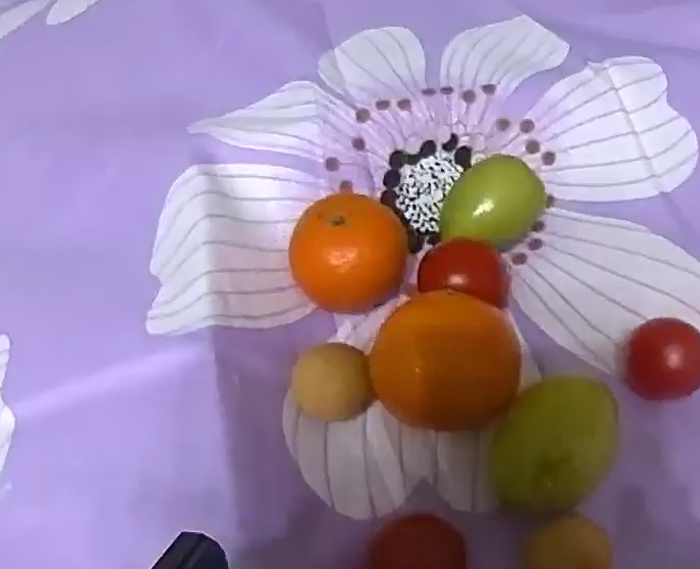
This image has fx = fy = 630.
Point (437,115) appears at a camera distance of 10.3 in.
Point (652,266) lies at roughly 8.7 in from the camera.
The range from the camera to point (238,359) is 7.8 in.
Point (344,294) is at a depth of 8.7 in.
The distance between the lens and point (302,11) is 14.5 in.
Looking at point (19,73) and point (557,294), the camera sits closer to point (557,294).
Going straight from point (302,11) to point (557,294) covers 9.8 in.
